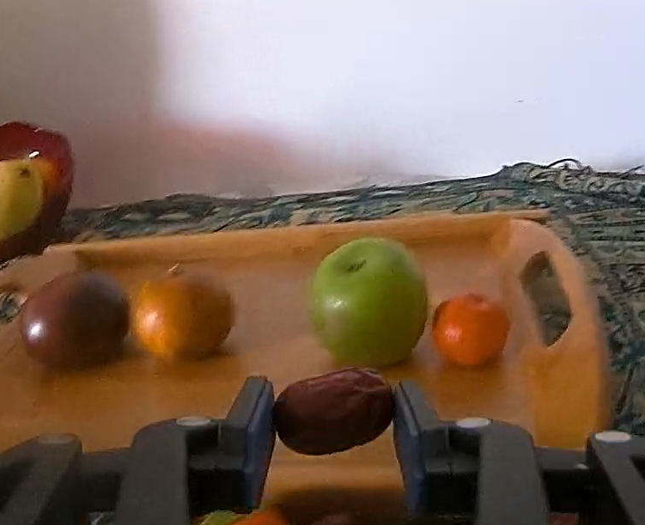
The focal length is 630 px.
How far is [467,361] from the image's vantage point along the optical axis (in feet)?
0.95

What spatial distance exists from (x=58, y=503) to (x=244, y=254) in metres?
0.39

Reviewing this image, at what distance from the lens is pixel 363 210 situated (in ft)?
1.86

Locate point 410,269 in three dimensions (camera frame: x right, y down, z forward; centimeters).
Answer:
(4.1, 0.3, 29.5)

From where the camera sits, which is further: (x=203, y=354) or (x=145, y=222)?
(x=145, y=222)

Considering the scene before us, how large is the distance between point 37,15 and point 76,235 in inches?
12.75

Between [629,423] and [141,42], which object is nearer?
[629,423]

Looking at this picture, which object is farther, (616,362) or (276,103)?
(276,103)

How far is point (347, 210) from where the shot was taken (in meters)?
0.57

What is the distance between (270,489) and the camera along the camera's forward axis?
218 millimetres

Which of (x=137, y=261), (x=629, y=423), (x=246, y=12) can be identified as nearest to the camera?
(x=629, y=423)

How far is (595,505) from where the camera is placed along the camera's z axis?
81mm

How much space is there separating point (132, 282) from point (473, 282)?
0.770 ft

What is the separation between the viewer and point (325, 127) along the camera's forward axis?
2.350 feet

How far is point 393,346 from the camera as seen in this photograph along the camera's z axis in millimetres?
293

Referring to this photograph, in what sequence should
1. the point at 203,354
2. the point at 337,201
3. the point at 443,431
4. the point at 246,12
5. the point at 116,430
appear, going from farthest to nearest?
the point at 246,12 > the point at 337,201 > the point at 203,354 > the point at 116,430 > the point at 443,431

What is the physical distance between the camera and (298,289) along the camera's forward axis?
40.1 centimetres

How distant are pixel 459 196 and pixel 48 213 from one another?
1.261 feet

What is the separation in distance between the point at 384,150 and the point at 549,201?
239mm

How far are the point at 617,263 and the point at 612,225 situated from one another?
0.08 m

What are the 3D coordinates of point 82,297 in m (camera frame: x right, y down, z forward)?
(-0.130, 0.020, 0.330)

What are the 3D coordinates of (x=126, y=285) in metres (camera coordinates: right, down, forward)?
(-0.139, 0.017, 0.441)

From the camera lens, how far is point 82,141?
2.526 ft
